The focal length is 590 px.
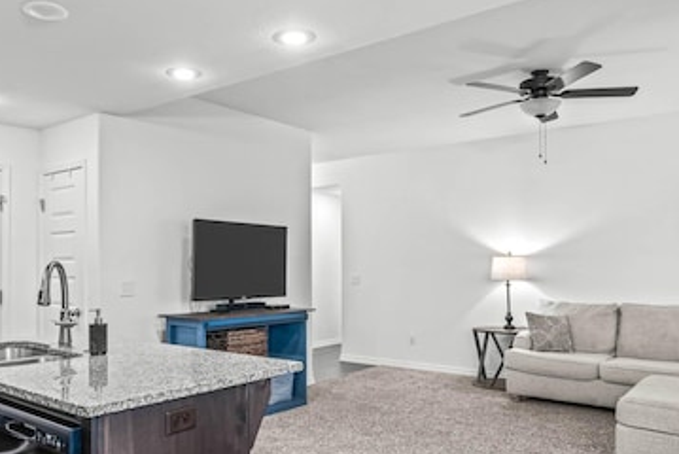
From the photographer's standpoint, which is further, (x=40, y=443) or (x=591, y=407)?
(x=591, y=407)

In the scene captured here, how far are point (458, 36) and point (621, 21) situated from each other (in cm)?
88

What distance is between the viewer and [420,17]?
9.23ft

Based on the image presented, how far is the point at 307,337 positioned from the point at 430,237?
2375 mm

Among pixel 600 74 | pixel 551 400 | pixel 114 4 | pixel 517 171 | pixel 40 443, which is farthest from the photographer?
pixel 517 171

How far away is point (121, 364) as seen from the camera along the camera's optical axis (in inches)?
83.3

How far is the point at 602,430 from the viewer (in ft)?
14.9

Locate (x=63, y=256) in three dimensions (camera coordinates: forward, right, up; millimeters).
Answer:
(4482, -2197, -234)

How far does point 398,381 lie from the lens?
20.8 ft

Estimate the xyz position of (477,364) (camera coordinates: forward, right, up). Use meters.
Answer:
(6.77, 1.55, -1.57)

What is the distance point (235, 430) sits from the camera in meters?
1.93

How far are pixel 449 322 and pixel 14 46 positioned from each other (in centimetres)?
540

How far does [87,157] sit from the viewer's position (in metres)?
4.37

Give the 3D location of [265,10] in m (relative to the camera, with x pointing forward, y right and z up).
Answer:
(2.71, -0.34, 0.98)

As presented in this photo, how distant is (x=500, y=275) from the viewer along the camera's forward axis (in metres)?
6.32

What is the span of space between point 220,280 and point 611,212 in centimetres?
396

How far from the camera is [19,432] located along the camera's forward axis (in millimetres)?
1669

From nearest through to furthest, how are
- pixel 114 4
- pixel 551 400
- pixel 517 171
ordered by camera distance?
pixel 114 4 → pixel 551 400 → pixel 517 171

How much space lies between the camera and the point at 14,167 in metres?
4.67

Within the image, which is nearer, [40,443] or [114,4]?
[40,443]

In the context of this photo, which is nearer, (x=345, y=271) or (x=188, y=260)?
(x=188, y=260)

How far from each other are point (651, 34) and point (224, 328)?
11.5ft

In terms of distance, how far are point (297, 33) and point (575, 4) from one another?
1.47 metres
